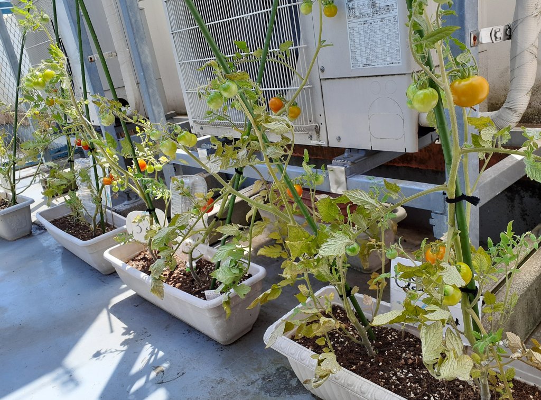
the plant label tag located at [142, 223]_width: 0.12 meters
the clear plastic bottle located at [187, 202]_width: 0.10 meters
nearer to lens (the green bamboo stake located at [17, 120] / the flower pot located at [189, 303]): the flower pot
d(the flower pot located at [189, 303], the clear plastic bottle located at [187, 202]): 0.31 meters
